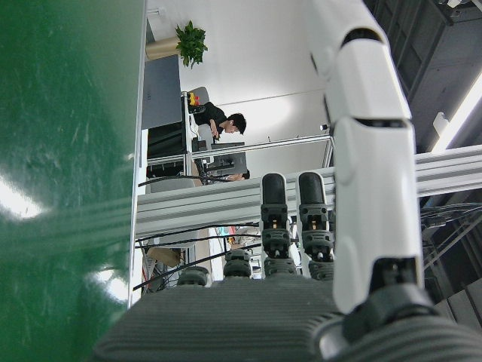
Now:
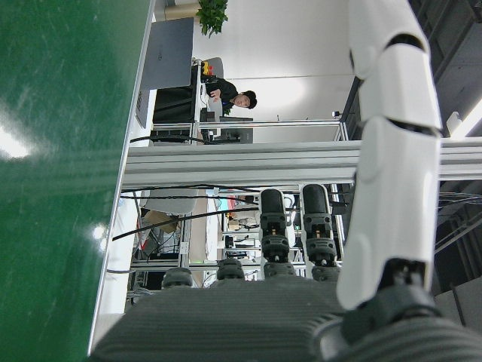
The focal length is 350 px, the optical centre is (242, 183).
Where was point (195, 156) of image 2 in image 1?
[197, 198]
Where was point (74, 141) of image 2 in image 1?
[87, 211]
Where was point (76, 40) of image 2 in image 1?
[79, 110]
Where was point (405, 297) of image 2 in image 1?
on the gripper
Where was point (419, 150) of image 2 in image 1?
moved
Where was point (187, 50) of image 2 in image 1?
[175, 87]
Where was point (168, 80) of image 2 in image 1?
[159, 118]
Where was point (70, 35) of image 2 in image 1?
[73, 106]
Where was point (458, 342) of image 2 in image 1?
on the gripper
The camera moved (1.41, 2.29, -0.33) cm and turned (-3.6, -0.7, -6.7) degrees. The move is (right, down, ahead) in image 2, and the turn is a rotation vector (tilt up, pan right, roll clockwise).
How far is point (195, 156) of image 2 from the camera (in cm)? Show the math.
Same point in image 1: (197, 198)
Lens distortion: small
Corrected for the turn = (197, 198) rotated by (3.6, 0.7, 6.7) degrees = (201, 171)
Parallax in y = 171 − 156 = 15 px
Pixels from centre = 171 − 183 = -12 px
Depth = (focal length × move down − pixels from centre × move ahead) ÷ parallax = (350 × 2.29 − (-12) × (-0.33)) ÷ 15 = (801.5 − 3.96) ÷ 15 = 797.54 ÷ 15 = 53.2 cm
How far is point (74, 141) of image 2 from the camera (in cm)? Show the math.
Same point in image 1: (87, 211)
Lens distortion: small
Corrected for the turn = (87, 211) rotated by (3.6, 0.7, 6.7) degrees = (91, 171)
Parallax in y = 171 − 141 = 30 px
Pixels from centre = 171 − 183 = -12 px
Depth = (focal length × move down − pixels from centre × move ahead) ÷ parallax = (350 × 2.29 − (-12) × (-0.33)) ÷ 30 = (801.5 − 3.96) ÷ 30 = 797.54 ÷ 30 = 26.6 cm
